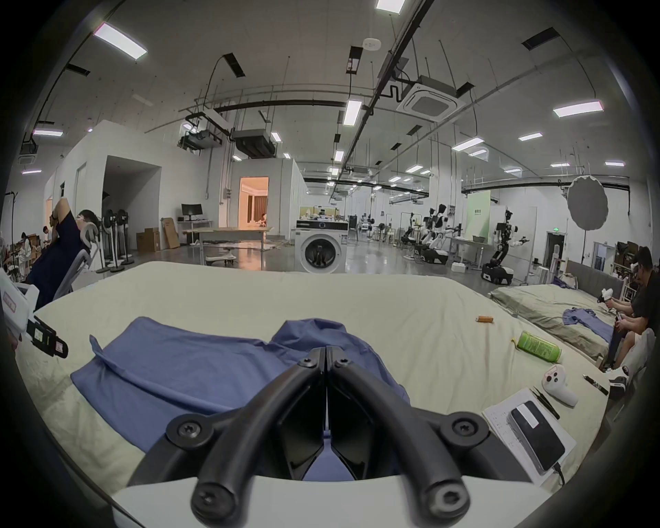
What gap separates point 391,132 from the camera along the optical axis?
7.192 meters

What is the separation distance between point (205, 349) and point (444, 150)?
8269mm

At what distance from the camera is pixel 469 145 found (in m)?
3.751

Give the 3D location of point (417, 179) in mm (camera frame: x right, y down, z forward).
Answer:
(4008, -3902, 7914)

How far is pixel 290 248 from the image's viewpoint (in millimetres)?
5663

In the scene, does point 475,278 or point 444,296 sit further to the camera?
point 475,278

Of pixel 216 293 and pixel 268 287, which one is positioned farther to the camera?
pixel 268 287

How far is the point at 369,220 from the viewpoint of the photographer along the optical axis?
7.941 m

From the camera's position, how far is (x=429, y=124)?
5.836m

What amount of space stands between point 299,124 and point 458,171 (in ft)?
22.285

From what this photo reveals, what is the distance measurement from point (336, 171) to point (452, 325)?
28.231 feet

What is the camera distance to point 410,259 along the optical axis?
199.64 inches

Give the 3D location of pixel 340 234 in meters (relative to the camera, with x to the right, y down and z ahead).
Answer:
(0.109, -0.332, 2.120)

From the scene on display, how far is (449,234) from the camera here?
188.26 inches

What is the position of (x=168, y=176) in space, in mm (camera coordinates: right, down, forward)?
(-4541, -2468, 3863)

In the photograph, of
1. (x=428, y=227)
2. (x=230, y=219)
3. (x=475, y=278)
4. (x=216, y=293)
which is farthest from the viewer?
(x=230, y=219)

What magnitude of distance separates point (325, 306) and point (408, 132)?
9311mm

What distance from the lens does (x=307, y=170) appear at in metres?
8.781

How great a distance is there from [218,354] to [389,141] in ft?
33.868

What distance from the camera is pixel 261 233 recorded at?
1975 millimetres

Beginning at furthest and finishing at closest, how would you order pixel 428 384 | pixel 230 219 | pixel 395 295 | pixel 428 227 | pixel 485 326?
pixel 230 219
pixel 428 227
pixel 395 295
pixel 485 326
pixel 428 384

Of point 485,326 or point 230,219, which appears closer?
point 485,326

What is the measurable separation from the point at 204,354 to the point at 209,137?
6546 mm
